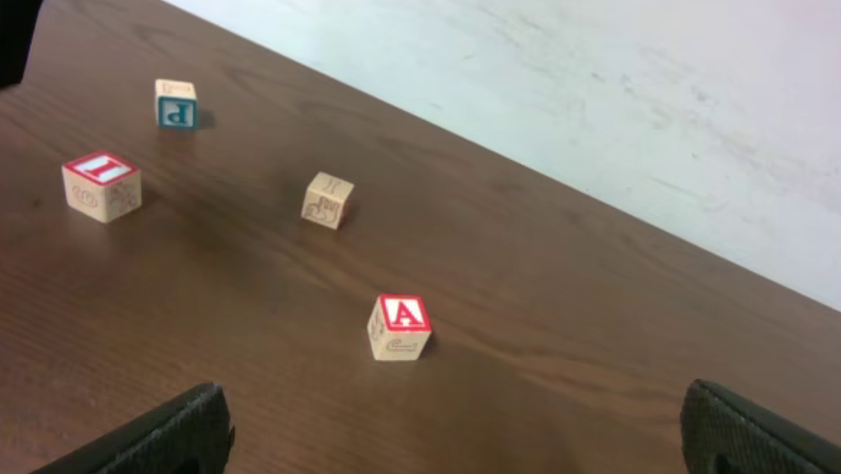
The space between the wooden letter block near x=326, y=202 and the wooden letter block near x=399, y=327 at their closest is 96 mm.
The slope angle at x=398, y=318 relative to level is 1°.
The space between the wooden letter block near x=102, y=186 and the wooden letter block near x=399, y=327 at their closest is 175 mm.
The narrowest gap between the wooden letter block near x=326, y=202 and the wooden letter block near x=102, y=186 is 108 mm.
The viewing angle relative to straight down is 54°.
